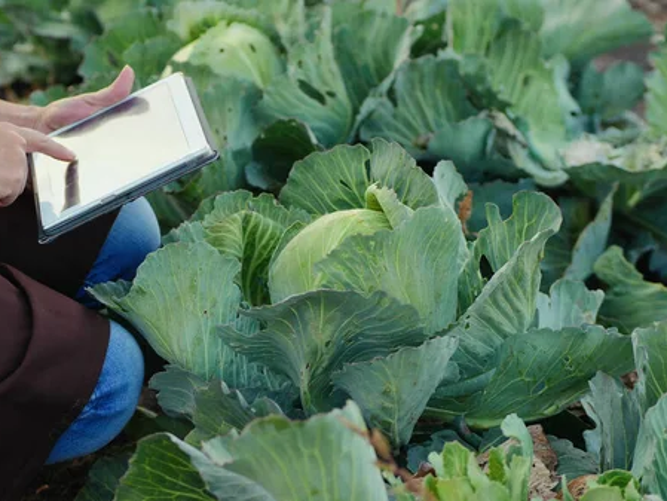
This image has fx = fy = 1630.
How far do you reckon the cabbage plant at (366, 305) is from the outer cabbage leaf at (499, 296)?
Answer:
about 0.21 m
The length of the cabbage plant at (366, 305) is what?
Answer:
about 0.64 m
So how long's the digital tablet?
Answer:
about 0.24 m
